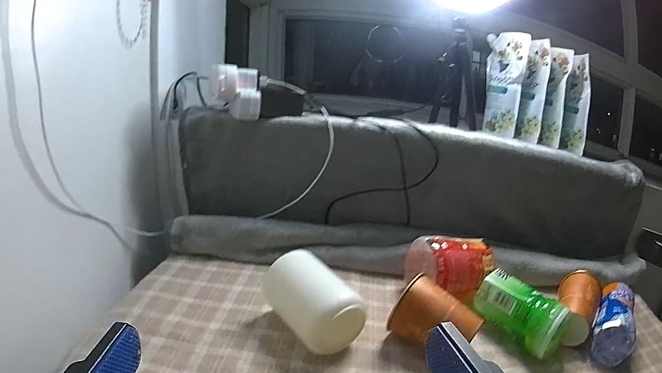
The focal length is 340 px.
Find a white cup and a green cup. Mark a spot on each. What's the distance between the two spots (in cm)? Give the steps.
White cup: at (315, 301), depth: about 29.8 cm
Green cup: at (522, 310), depth: about 28.9 cm
Gap in the image plane: about 22.6 cm
Depth gap = 29.8 - 28.9 = 0.9 cm
Total distance = sqrt(gap in the image plane^2 + depth gap^2) = sqrt(22.6^2 + 0.9^2) = 22.6 cm
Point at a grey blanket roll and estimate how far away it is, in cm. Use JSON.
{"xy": [345, 240], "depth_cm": 46.2}
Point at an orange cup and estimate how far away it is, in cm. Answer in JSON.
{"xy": [429, 310], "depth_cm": 29.6}
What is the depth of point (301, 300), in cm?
30.8
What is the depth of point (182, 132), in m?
0.480
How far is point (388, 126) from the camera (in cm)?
43.3
